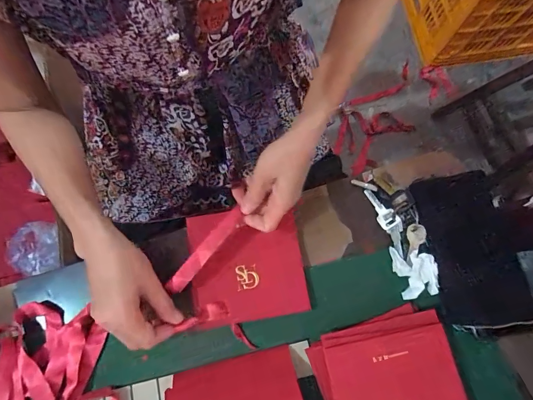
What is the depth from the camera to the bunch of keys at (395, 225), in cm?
42.7
